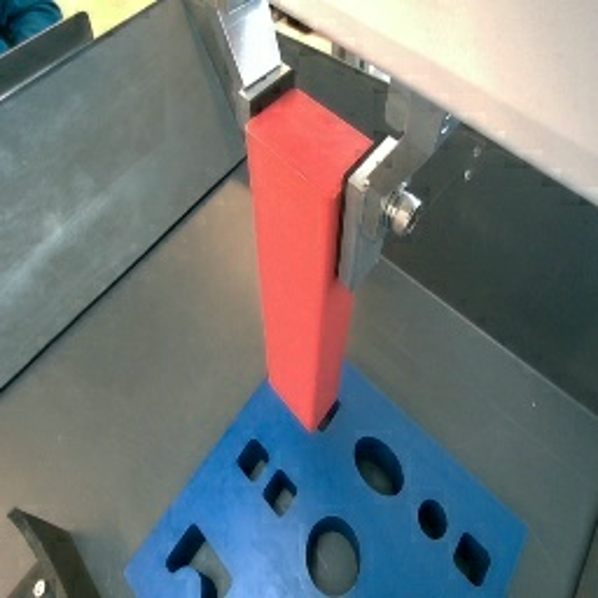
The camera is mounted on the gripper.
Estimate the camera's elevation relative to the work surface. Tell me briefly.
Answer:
The lens's height over the work surface is 36.6 cm.
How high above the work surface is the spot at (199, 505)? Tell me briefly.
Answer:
The spot at (199, 505) is 4.9 cm above the work surface.
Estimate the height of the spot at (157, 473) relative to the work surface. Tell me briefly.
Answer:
Measured up from the work surface, the spot at (157, 473) is at 0.0 cm.
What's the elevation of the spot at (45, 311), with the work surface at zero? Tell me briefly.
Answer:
The spot at (45, 311) is 2.1 cm above the work surface.
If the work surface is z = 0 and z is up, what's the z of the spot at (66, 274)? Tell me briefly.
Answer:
Relative to the work surface, the height of the spot at (66, 274) is 3.1 cm.
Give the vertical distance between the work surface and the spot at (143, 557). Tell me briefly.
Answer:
The spot at (143, 557) is 4.8 cm above the work surface.
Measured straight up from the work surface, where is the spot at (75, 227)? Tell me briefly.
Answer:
The spot at (75, 227) is 5.1 cm above the work surface.
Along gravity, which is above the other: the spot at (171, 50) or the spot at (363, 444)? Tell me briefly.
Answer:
Of the spot at (171, 50) and the spot at (363, 444), the spot at (171, 50) is higher.
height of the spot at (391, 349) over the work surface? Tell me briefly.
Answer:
Relative to the work surface, the height of the spot at (391, 349) is 0.0 cm.
